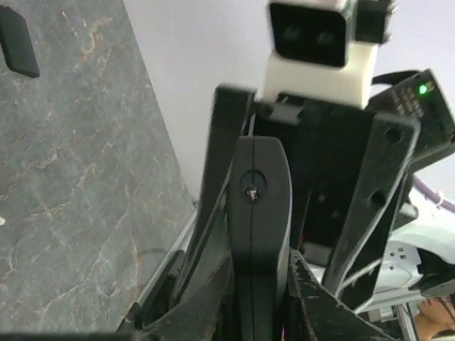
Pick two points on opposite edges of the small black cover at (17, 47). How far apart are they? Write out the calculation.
Physical size ≈ 6.1 cm
Opposite edges: (5, 6), (25, 74)
Size in pixels = sqrt((25 - 5)^2 + (74 - 6)^2) = 71 px
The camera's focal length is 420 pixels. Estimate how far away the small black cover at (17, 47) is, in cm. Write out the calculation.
Distance = focal length * physical size / size in pixels = 420 * 6.1 / 71 = 36.1 cm
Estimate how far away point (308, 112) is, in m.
0.226
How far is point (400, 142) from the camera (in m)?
0.204
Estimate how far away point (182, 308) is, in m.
0.094
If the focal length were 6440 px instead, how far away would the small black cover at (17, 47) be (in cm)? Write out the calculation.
Distance = focal length * physical size / size in pixels = 6440 * 6.1 / 71 = 553.3 cm
